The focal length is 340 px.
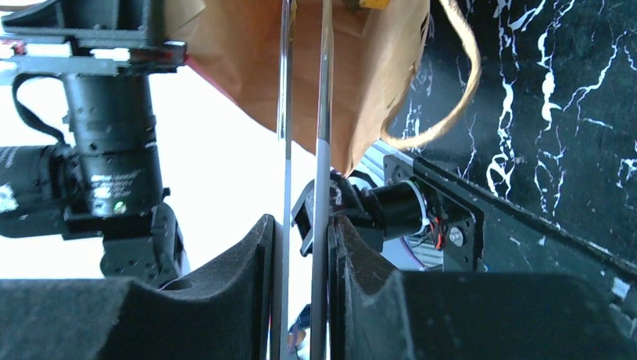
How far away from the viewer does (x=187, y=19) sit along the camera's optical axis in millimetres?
249

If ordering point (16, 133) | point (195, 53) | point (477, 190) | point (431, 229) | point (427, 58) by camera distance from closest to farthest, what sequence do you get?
point (195, 53) < point (477, 190) < point (427, 58) < point (431, 229) < point (16, 133)

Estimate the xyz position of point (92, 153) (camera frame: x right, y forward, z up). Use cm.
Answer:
(-16.4, 24.6, 1.9)

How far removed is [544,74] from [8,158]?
1.180 feet

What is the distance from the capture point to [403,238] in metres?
0.470

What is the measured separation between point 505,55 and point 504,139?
5.9 centimetres

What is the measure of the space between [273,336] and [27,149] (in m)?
0.243

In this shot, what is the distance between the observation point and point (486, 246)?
303 mm

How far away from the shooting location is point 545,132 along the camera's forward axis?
0.702 ft

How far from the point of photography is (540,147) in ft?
0.721

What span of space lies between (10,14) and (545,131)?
34.8 centimetres

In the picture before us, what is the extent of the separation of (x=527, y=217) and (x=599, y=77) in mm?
109

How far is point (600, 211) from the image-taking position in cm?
18.9

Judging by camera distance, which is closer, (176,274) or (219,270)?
(219,270)

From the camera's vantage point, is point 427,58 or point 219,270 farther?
point 427,58

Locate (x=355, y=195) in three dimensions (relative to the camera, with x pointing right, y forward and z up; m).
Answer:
(0.038, 0.356, -0.017)

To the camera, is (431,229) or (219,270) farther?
(431,229)

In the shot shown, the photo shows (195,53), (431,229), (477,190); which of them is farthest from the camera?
(431,229)

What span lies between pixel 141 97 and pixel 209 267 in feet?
0.692

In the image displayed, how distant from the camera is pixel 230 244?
698mm

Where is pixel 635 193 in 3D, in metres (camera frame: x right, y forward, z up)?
(0.162, 0.169, -0.007)

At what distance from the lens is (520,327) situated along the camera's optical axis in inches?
1.19

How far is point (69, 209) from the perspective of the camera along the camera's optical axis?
25.9 centimetres
